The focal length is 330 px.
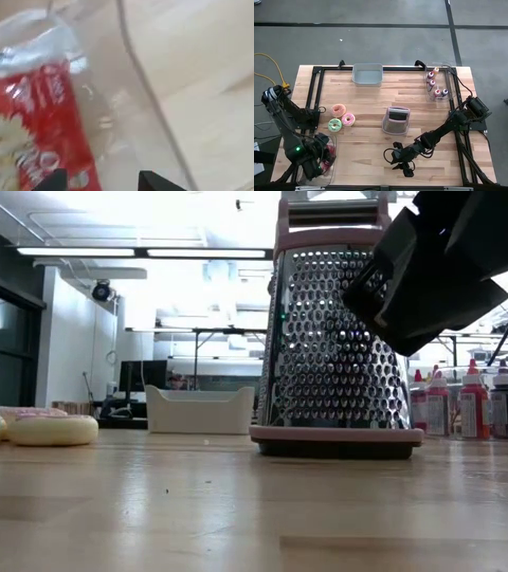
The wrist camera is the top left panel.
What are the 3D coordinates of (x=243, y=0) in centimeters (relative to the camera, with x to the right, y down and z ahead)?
(8.2, -6.8, 26.5)

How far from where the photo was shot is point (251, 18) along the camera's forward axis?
0.269 m

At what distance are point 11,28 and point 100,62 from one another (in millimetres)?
66

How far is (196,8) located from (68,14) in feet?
0.305

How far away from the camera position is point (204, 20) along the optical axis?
0.851ft

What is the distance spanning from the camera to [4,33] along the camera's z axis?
22.2 centimetres

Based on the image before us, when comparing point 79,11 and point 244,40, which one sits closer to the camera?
point 79,11

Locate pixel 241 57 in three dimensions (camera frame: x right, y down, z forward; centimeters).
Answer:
(8.4, -2.8, 27.1)

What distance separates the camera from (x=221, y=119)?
0.276 m

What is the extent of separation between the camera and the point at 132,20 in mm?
246

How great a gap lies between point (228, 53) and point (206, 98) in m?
0.037

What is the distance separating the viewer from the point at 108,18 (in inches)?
9.49

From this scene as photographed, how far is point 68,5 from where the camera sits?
0.763 ft

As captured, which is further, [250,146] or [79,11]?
[250,146]

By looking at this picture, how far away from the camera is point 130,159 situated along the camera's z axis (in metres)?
0.260

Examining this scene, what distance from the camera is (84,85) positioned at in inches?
9.57

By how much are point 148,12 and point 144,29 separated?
0.012 meters

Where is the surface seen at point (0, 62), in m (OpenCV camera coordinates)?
(-0.087, -0.023, 0.221)

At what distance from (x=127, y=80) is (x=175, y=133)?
0.057 meters

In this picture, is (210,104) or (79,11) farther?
(210,104)

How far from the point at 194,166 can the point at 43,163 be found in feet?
0.399
